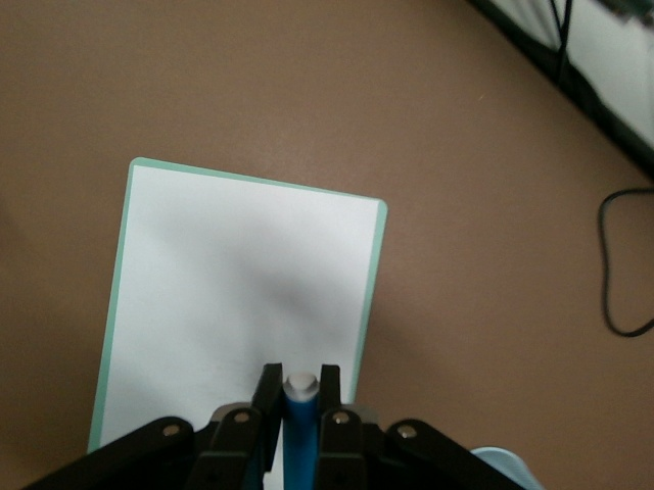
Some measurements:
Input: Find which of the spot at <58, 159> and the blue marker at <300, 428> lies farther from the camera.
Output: the spot at <58, 159>
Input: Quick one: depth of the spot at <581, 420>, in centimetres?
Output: 35.9 centimetres
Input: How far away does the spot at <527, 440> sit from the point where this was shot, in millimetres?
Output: 358 millimetres
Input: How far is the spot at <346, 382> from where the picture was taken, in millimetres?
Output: 347 millimetres
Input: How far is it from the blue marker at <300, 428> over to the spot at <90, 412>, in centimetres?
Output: 29.0 centimetres
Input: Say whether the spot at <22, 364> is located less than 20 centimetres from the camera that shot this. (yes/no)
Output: no
